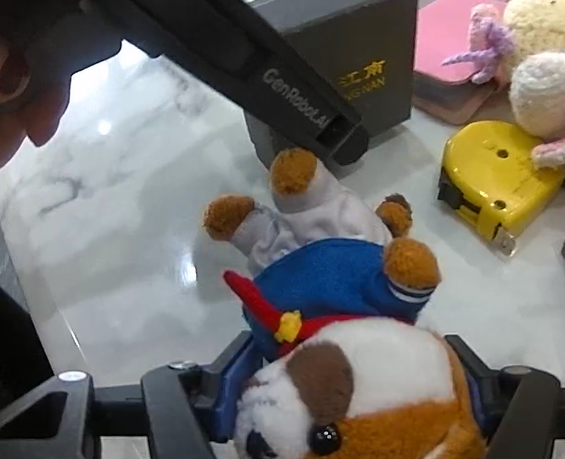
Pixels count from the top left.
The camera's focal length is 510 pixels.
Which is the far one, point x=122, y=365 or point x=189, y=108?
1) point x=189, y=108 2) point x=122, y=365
1) point x=189, y=108
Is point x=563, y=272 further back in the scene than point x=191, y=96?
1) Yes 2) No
2) No
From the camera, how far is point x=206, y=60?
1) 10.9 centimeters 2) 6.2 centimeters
1) 10.9 centimeters
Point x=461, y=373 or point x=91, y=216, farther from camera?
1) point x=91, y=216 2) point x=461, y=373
1) point x=91, y=216
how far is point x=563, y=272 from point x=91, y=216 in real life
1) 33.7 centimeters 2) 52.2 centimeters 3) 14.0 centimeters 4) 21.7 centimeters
4) 21.7 centimeters
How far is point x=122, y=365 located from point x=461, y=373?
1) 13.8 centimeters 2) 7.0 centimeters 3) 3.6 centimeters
1) 13.8 centimeters
